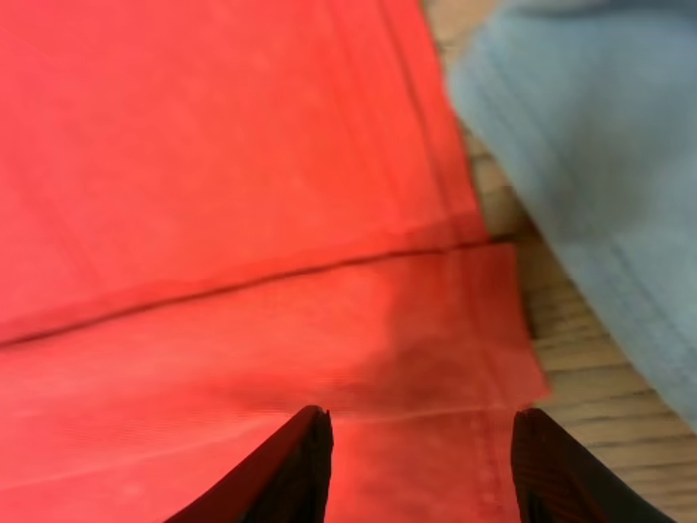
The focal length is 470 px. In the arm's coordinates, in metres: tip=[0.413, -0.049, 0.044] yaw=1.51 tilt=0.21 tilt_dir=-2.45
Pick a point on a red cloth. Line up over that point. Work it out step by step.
Red cloth: at (212, 150)
Going straight down, the gripper lands at: (443, 331)
Gap right in the picture ~ -0.071 m
Gap up in the picture ~ 0.053 m
Picture right, in the arm's axes = (cos(yaw), sin(yaw)) = (cos(1.51), sin(1.51)) = (0.061, 0.998)
Picture up, in the arm's axes = (-sin(yaw), cos(yaw)) = (-0.998, 0.061)
Move = gap right * picture right + gap up * picture up = -0.071 * (0.061, 0.998) + 0.053 * (-0.998, 0.061) = (-0.057, -0.068) m
Goal = tip + move = (0.413, -0.049) + (-0.057, -0.068) = (0.356, -0.117) m
Distance to move = sqrt((-0.057)**2 + (-0.068)**2) = 0.089 m
Lined up already (within 0.02 m)? 0.089 >= 0.02, so no
